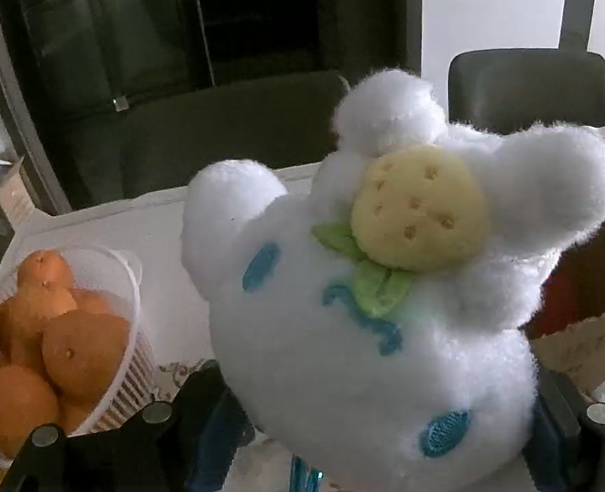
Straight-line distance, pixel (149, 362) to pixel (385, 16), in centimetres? It comes to 146.5 cm.
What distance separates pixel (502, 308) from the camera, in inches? Depth: 2.7 in.
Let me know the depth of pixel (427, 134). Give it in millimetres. I'd estimate 78 mm.
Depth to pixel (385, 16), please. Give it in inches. I'd say 54.2 in.
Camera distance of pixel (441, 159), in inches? Roughly 2.8 in.
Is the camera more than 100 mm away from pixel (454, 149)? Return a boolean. false
